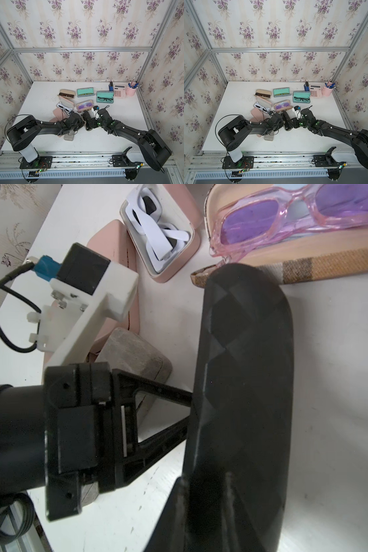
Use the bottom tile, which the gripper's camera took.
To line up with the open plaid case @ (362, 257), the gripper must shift right.
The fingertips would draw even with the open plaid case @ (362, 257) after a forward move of 8.3 cm.
